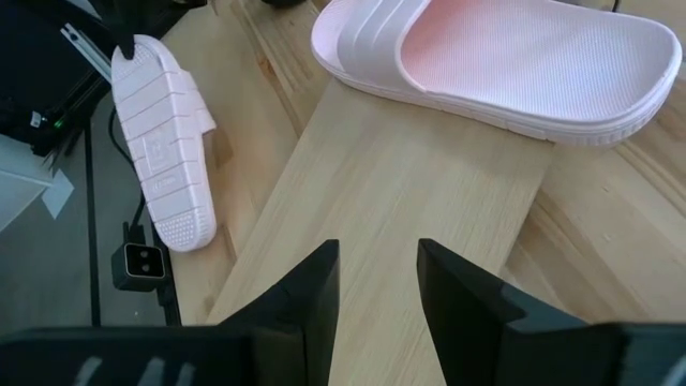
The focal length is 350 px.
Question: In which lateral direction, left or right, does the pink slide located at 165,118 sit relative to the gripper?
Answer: Left.

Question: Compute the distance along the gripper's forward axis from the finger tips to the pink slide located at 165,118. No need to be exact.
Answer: Approx. 0.28 metres.

